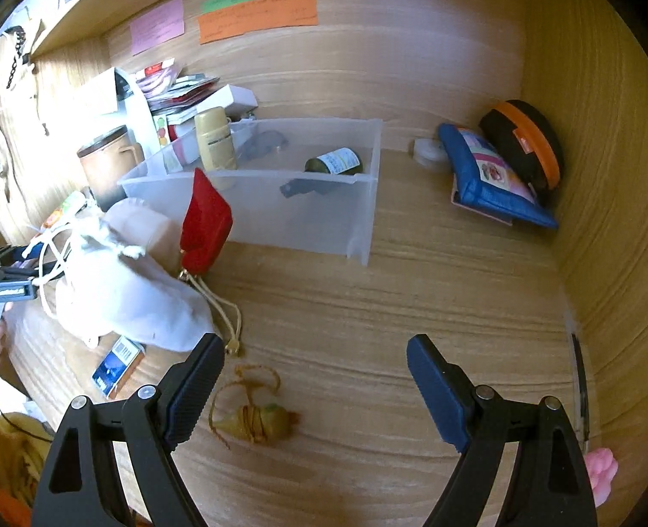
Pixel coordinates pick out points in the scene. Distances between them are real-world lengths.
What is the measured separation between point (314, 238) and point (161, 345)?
5.54 inches

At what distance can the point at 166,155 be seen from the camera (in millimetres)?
270

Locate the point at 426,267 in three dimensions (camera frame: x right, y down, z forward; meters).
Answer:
(0.086, 0.003, 0.213)

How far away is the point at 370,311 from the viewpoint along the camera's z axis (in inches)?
7.27

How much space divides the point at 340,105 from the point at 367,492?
0.45m

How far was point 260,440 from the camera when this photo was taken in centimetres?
11.2

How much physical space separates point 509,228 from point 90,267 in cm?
37.5

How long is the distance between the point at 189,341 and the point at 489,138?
38.6 centimetres

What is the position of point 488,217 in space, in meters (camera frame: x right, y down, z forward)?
(0.193, -0.055, 0.267)

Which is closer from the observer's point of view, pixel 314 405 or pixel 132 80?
pixel 314 405

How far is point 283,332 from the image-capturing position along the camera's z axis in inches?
6.84

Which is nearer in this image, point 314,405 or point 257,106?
point 314,405

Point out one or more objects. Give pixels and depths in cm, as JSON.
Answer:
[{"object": "drawstring pouch", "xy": [130, 293], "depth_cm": 11.3}, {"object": "bin", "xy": [275, 207], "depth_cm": 19.8}, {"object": "blue packet", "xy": [489, 181], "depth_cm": 21.7}, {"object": "small dark bottle", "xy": [335, 162], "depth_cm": 26.1}, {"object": "red pouch", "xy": [204, 222], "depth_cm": 18.3}]

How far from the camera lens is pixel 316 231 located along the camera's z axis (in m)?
0.21

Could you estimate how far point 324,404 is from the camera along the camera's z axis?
138 mm

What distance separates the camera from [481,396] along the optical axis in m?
0.06

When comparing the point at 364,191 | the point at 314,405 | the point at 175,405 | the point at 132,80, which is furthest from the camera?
the point at 132,80

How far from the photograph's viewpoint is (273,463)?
11.2 centimetres
